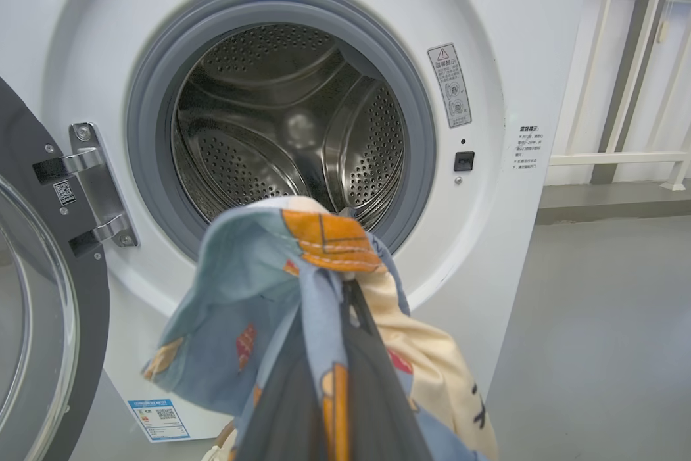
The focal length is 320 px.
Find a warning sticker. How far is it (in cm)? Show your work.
Location: (443, 53)
Endpoints: (440, 46), (463, 124)
Apparent span = √((463 - 440)² + (124 - 46)²) = 81 px
Actual span ≈ 8.1 cm
Depth = focal length · actual span / apparent span = 320 · 8.1 / 81 = 32.0 cm
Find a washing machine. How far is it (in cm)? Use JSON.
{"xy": [127, 116], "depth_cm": 30.2}
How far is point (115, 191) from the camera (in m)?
0.329
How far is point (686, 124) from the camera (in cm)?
121.3
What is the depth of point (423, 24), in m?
0.291
